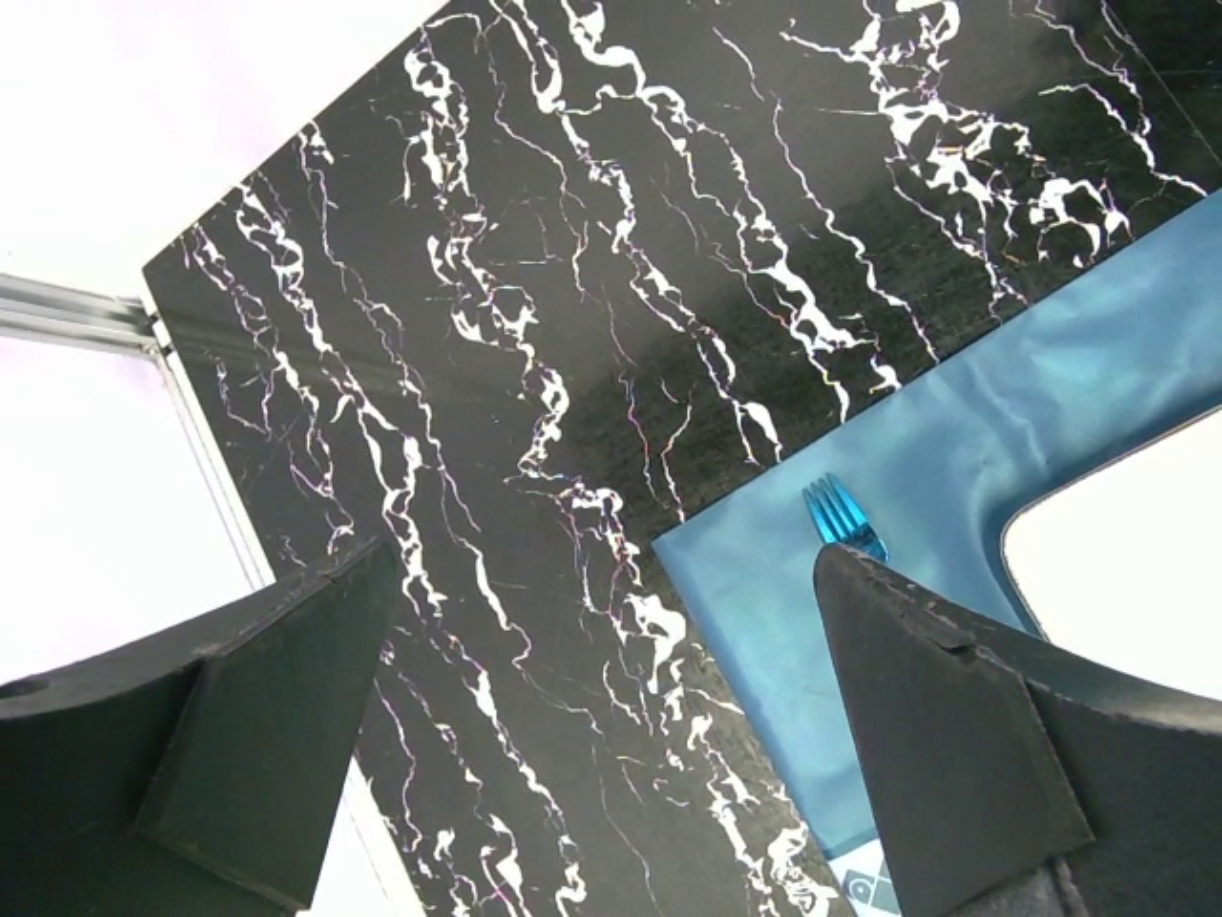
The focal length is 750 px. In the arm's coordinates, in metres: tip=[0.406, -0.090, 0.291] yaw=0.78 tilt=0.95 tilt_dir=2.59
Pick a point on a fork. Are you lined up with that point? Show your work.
Fork: pixel (842, 524)
Going straight down, the gripper lands at: (765, 522)
Error right in the picture ≈ 0.041 m
Error up in the picture ≈ 0.000 m
Picture right, in the arm's axes = (cos(yaw), sin(yaw)) = (cos(0.78), sin(0.78)) = (0.711, 0.703)
Picture up, in the arm's axes = (-sin(yaw), cos(yaw)) = (-0.703, 0.711)
Move = error right × picture right + error up × picture up = 0.041 × (0.711, 0.703) + 0.000 × (-0.703, 0.711) = (0.029, 0.029) m
Goal = tip + move = (0.406, -0.090) + (0.029, 0.029) = (0.435, -0.061) m
Length of the move = √(0.029² + 0.029²) = 0.041 m
Lined up (within 0.02 m)? 0.041 ≥ 0.02, so no
